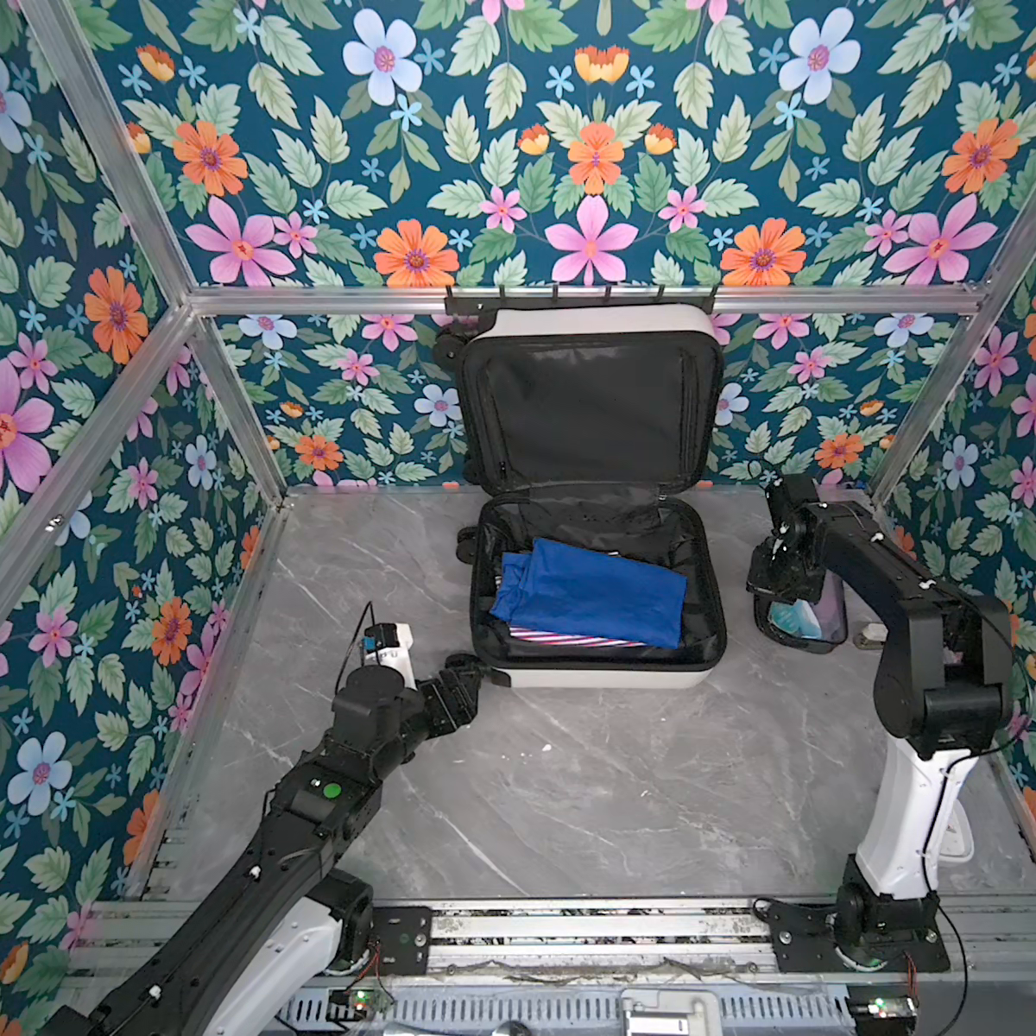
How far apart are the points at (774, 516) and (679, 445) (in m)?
0.224
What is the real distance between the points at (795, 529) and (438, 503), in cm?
68.4
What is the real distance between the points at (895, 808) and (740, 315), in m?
0.723
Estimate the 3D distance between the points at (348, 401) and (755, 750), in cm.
86.9
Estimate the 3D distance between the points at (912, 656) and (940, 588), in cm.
8.6
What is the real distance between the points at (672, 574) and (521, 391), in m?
0.365
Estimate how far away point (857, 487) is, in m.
1.251
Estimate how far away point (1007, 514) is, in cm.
93.4
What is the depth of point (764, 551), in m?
0.922
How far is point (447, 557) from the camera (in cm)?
111.9
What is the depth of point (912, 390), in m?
1.089
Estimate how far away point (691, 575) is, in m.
1.000
